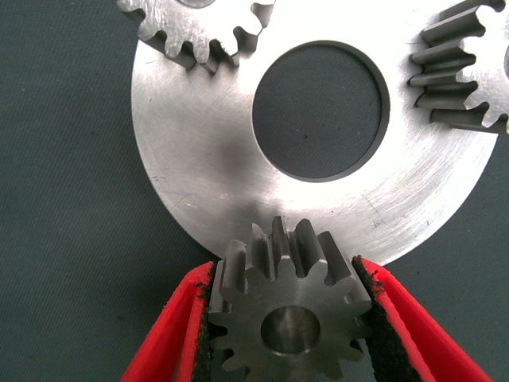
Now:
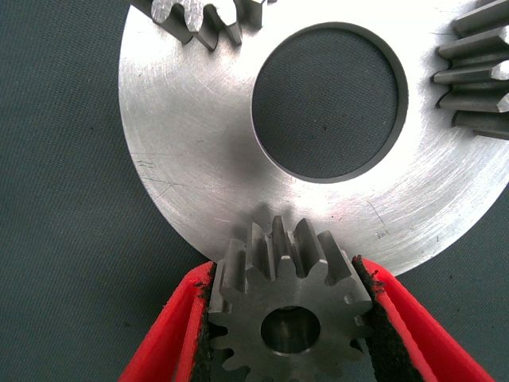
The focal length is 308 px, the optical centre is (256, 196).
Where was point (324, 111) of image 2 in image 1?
[316, 117]
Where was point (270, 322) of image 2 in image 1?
on the gripper
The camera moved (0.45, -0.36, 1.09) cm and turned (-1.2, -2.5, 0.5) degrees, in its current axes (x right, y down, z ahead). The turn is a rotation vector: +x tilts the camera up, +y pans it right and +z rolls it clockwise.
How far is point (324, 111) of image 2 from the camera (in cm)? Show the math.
In image 1: (316, 117)
Lens distortion: small
Without the rotation = (316, 117) rotated by (1.2, 2.5, -0.5) degrees = (330, 109)
Parallax in x = 330 - 324 = 6 px, too small to triangulate
Estimated depth: about 10.5 cm
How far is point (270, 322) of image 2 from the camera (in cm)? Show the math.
In image 1: it moves with the camera, so can't triangulate
Estimated depth: about 8.2 cm
